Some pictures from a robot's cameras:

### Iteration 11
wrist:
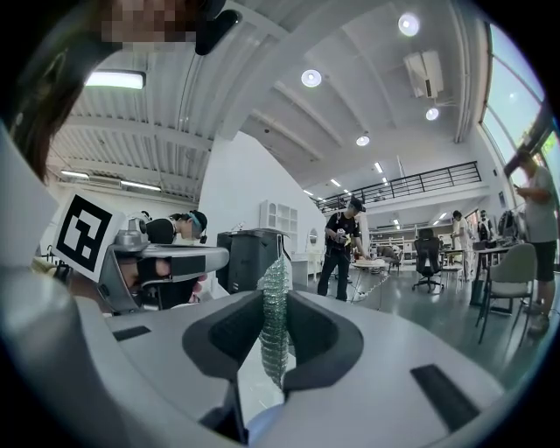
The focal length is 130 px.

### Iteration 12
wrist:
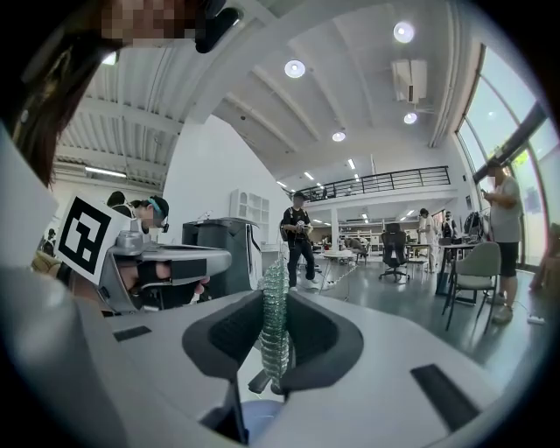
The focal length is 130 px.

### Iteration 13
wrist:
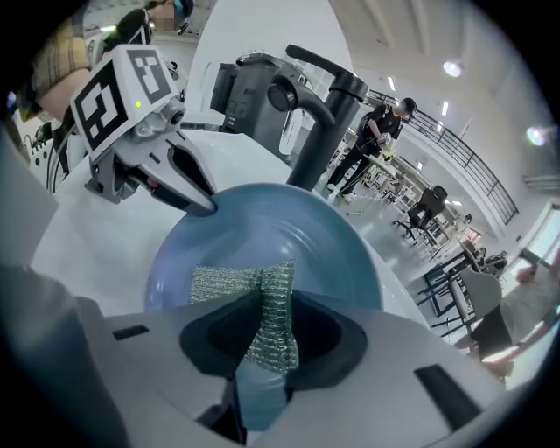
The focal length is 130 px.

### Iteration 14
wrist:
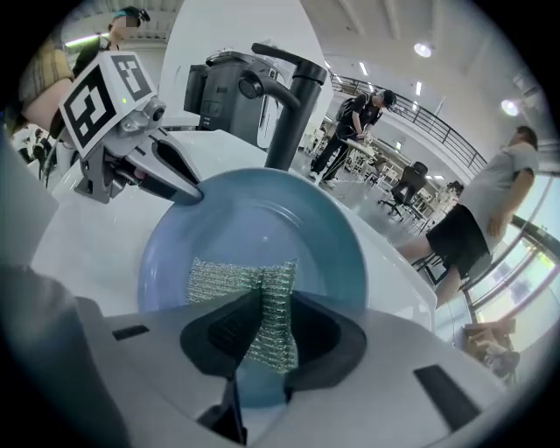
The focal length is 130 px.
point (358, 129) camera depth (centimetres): 121
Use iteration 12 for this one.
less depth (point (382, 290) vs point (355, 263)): point (382, 290)
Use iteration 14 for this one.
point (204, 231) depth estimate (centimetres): 16
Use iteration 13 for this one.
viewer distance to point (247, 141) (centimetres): 34
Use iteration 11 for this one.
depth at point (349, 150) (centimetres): 533
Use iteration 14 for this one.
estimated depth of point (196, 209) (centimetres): 15
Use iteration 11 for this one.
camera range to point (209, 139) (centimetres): 181
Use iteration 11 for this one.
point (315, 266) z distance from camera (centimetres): 326
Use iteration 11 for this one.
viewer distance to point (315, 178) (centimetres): 673
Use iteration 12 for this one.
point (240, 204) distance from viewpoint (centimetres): 256
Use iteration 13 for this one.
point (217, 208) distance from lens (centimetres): 15
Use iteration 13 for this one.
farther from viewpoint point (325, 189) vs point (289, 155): point (325, 189)
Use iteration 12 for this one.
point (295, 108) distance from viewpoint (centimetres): 409
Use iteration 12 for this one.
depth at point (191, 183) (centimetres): 133
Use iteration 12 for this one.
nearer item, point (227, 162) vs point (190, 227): point (190, 227)
